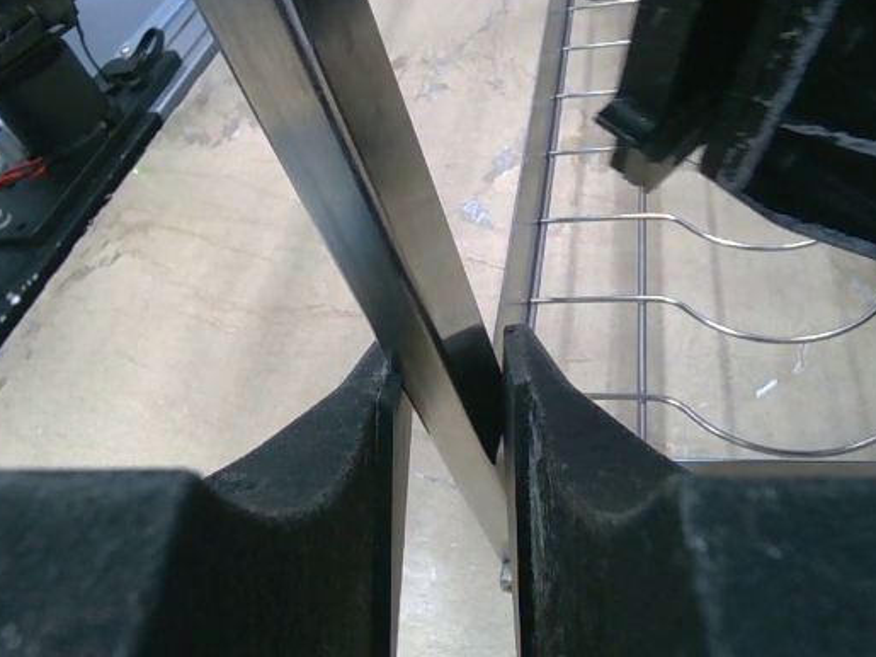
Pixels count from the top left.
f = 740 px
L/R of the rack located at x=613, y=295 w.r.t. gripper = right
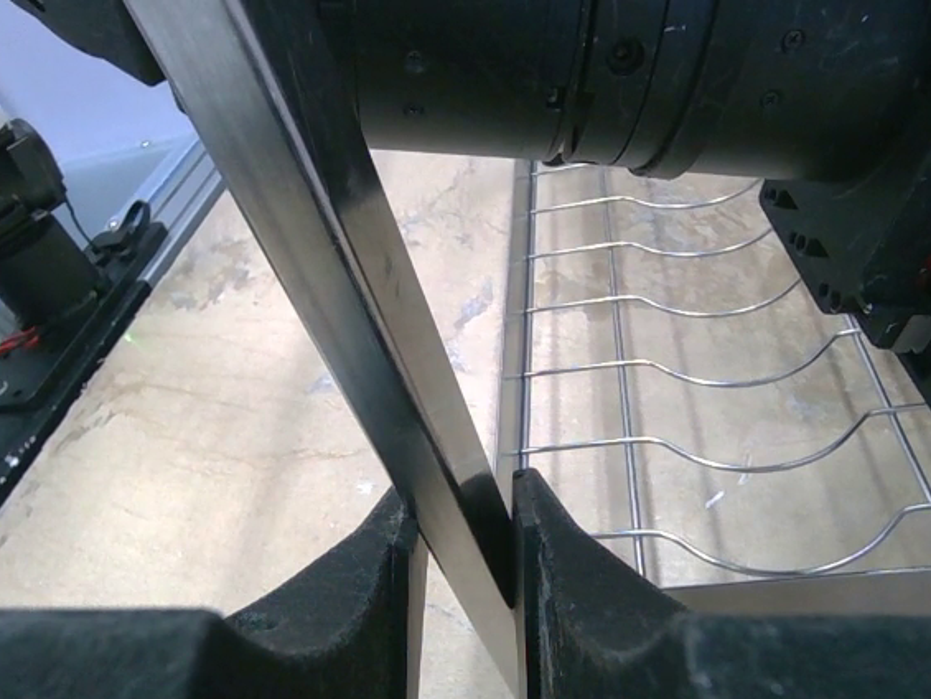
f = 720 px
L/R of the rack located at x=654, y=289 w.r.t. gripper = right
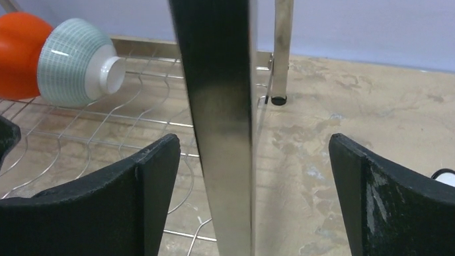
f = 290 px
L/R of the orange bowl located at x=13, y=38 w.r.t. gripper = left
